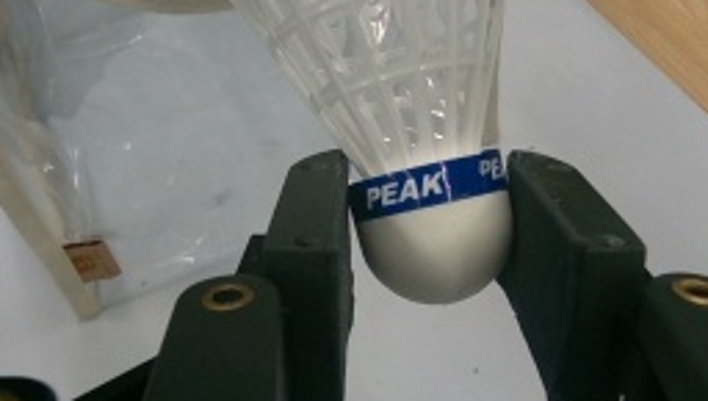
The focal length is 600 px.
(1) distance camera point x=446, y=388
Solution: 284 mm, roughly.
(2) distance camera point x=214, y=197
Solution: 348 mm, roughly.
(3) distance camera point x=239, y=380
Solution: 60 mm, roughly.
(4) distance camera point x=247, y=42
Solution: 408 mm, roughly.
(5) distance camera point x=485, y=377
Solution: 284 mm, roughly.
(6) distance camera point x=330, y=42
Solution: 97 mm, roughly.
